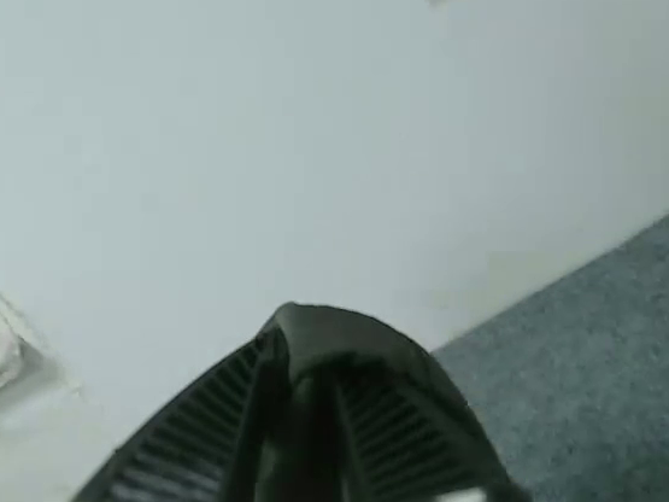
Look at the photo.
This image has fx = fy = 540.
Could you figure out which of the spot at 365,152 and the spot at 242,403 is farther away? Seen from the camera, of the spot at 365,152 and the spot at 242,403 the further one is the spot at 365,152.
what is distance of the spot at 350,27 to the camera
Measure in cm. A rough figure will do. In this image, the depth of the spot at 350,27 is roughly 47 cm.
In this image, is the spot at 230,187 over 70 cm away from the camera? Reply YES or NO. NO
